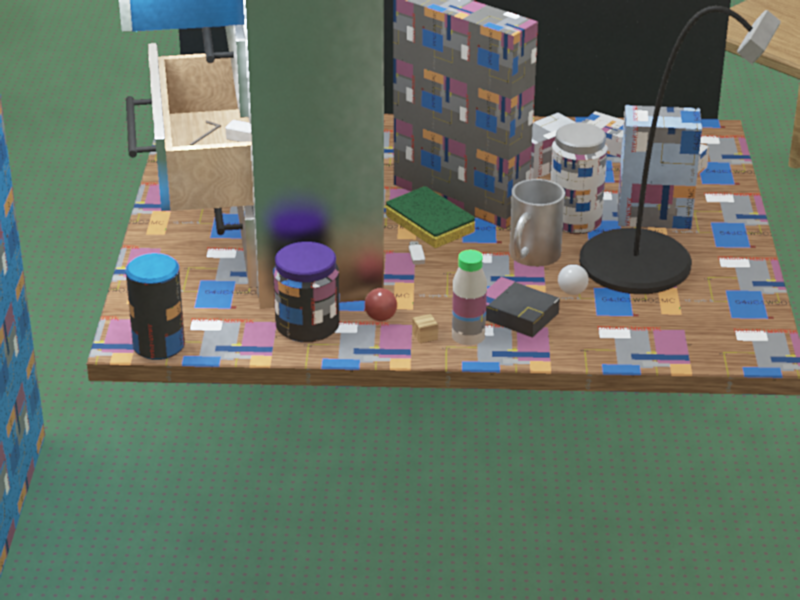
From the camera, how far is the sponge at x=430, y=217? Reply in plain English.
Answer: The sponge at x=430, y=217 sits about 252 cm away.
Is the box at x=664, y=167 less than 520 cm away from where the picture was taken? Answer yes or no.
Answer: Yes.
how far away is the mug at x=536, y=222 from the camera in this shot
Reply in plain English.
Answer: 242 cm.
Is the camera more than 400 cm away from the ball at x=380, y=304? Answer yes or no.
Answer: No.
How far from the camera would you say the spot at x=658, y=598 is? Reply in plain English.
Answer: 287 cm, roughly.
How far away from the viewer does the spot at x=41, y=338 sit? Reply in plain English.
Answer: Approximately 347 cm.
